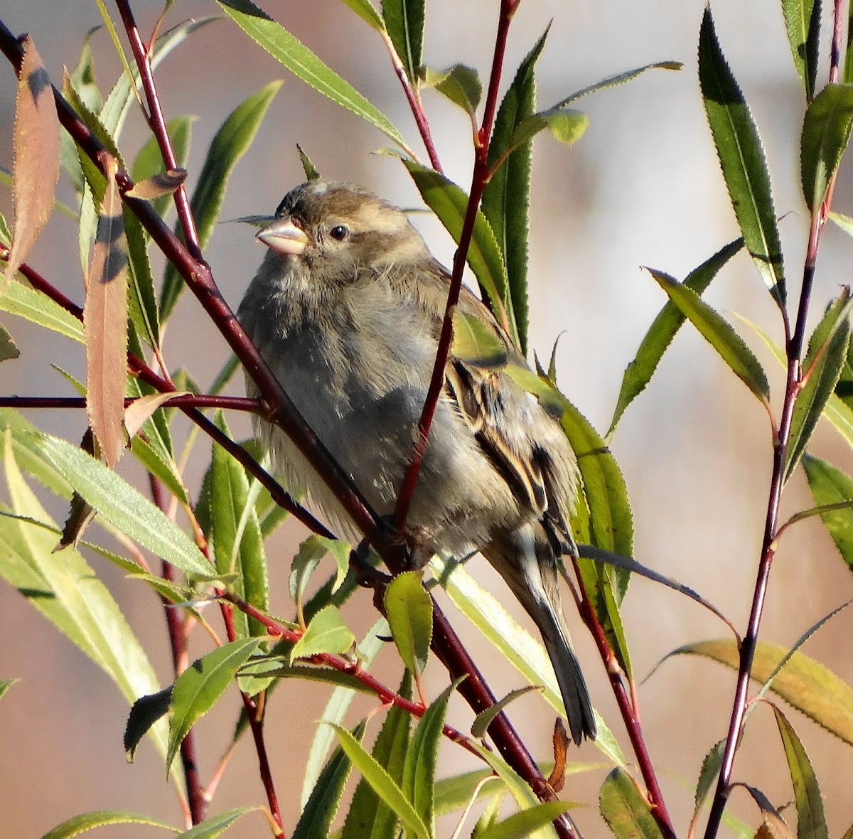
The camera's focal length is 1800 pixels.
Relative to the camera, the green leaf at (514, 186) sits at a depth of 38.1 cm.
The camera's distance to the bird comes out to 45.4 cm.
Of pixel (29, 283) and pixel (490, 541), the more remote from the camera is pixel (490, 541).
Comparing pixel (1, 548) with pixel (523, 557), the object at greater depth is pixel (523, 557).
The Euclidean distance from pixel (1, 548) to the green leaf at (514, 186) measures 14.3 cm.
The distance of the bird at (374, 401) from pixel (523, 557) is about 6.7 cm.
Pixel (490, 541) lies at a distance from pixel (29, 283) of about 18.4 cm.
